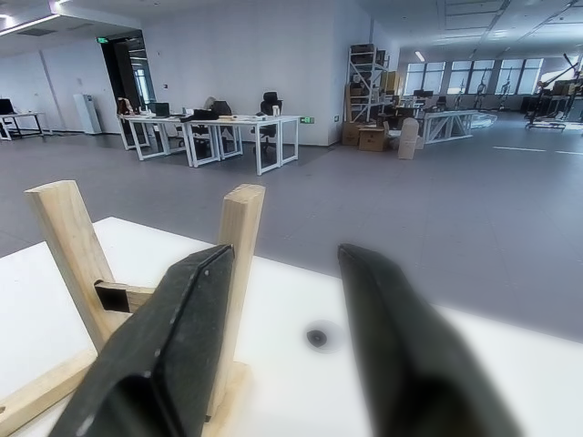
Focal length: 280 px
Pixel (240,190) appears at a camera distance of 154 millimeters.
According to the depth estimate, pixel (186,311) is 63 millimeters from the camera.
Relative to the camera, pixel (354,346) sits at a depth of 85 millimeters.
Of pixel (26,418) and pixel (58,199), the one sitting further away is pixel (26,418).
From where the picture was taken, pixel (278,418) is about 289 millimeters away.
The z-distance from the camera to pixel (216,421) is 262 millimeters.
